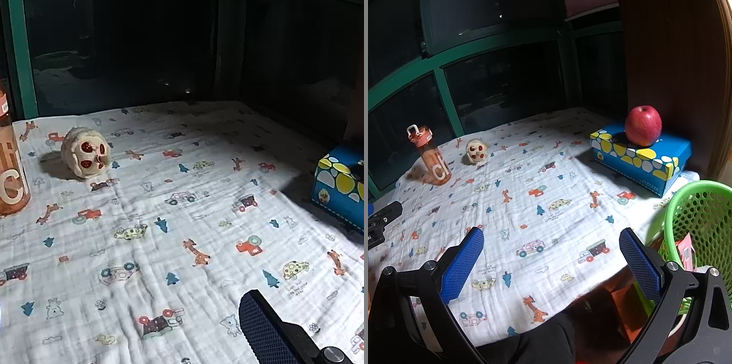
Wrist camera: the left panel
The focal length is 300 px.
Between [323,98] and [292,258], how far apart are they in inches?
20.62

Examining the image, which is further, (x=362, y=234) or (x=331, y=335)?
(x=362, y=234)

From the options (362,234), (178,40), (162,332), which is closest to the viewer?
(162,332)

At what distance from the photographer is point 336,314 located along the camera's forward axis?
0.312 meters

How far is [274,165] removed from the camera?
615mm

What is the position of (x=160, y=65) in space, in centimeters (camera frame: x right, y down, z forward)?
(-4.8, -32.0, 77.9)

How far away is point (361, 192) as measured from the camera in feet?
1.383

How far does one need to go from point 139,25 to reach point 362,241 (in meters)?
0.679

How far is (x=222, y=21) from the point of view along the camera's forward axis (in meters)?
0.824

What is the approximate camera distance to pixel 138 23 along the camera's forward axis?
68.0 cm

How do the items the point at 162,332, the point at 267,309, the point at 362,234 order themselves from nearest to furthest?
the point at 267,309 → the point at 162,332 → the point at 362,234

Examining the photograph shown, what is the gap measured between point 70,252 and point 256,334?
32.6 cm

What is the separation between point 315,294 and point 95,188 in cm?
38.4

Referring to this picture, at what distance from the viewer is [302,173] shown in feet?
1.969

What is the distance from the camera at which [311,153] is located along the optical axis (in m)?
0.685

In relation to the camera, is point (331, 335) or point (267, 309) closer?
point (267, 309)

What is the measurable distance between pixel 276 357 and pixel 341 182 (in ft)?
1.434

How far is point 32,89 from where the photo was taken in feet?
1.900

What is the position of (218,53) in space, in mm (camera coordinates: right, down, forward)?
(129, -400, 879)

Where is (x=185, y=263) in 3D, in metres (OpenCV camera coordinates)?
(0.006, 0.104, 0.374)

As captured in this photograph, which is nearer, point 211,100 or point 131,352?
point 131,352

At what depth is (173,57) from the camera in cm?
79.3

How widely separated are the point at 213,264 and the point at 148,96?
0.562 meters
